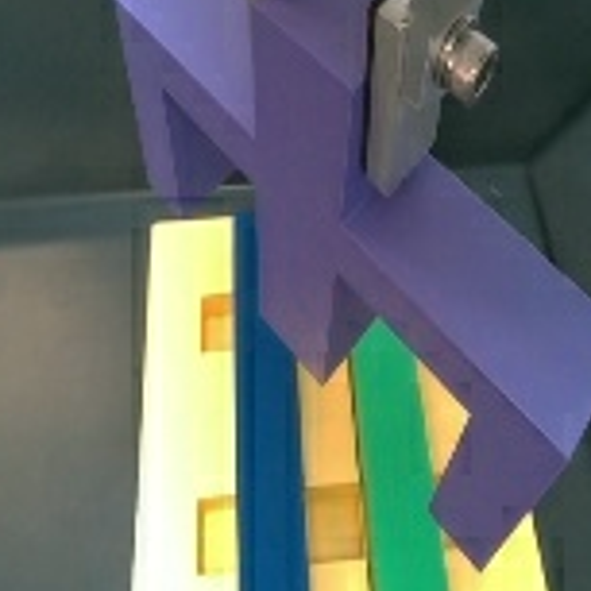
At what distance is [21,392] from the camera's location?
447 mm

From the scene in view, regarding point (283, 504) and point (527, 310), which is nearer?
point (527, 310)

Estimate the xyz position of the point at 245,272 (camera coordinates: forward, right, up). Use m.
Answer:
(0.386, -0.032, 0.012)

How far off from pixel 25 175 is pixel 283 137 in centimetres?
41.2

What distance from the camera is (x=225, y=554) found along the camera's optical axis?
14.68 inches

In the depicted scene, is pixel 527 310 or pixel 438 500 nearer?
pixel 527 310

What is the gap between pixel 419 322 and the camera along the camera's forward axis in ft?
0.477

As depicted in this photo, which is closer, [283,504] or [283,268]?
[283,268]

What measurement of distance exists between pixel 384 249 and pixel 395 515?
0.210 m

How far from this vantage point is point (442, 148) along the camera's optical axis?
501 mm

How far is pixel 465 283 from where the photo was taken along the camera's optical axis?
145mm

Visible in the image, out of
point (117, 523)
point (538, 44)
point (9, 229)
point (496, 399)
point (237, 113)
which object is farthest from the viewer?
point (9, 229)

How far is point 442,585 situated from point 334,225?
21.8cm

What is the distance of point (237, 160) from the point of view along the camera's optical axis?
17.4cm

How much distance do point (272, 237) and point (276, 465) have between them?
182 mm

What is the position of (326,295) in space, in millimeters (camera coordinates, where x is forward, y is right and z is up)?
(175, 9, 0)

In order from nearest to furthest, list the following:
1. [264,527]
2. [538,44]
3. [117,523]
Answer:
[264,527]
[117,523]
[538,44]

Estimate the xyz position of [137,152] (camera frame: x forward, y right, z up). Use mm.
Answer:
(489, -129, 88)

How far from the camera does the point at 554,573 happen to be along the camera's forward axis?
0.395 metres

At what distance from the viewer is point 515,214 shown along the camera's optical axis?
498mm

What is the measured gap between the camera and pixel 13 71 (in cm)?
43.9

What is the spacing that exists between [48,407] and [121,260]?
10.1cm

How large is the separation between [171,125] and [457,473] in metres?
0.121
